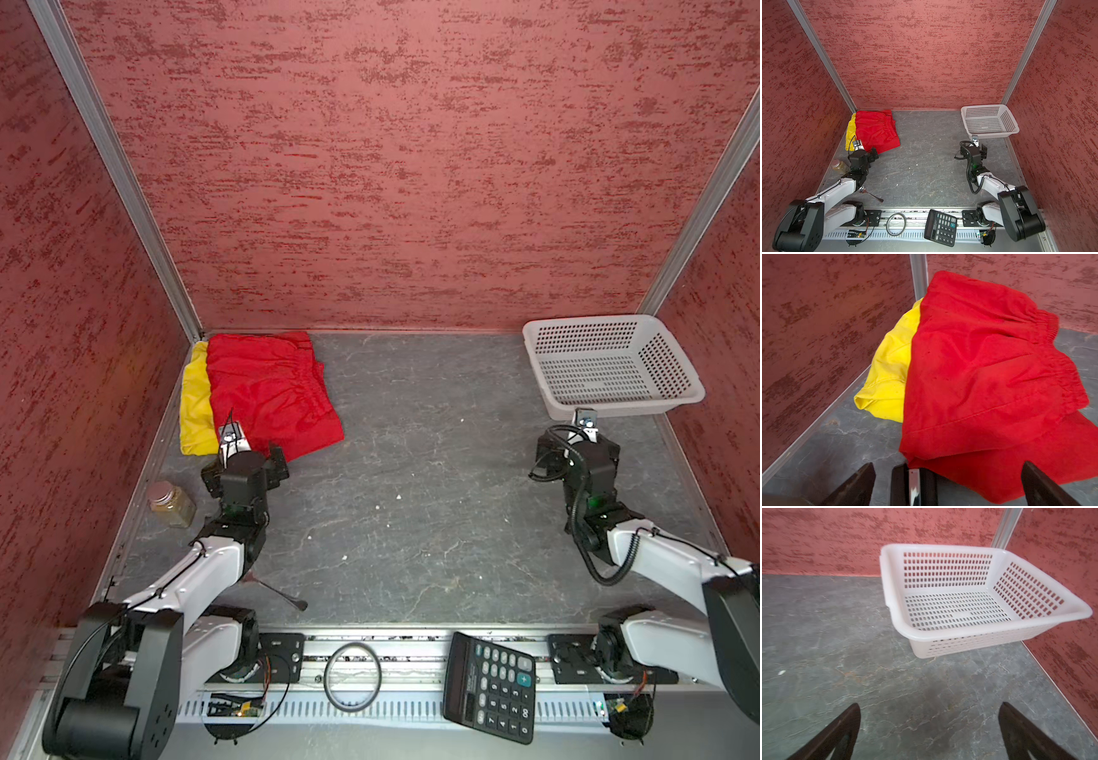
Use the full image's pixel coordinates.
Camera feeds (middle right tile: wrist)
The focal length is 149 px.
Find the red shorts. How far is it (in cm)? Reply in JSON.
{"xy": [989, 380], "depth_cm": 18.1}
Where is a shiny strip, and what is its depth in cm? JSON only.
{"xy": [914, 490], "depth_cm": 15.1}
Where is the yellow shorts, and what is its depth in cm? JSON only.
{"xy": [888, 373], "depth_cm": 23.2}
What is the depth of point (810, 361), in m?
0.25
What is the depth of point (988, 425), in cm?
16.0
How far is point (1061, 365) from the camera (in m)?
0.22
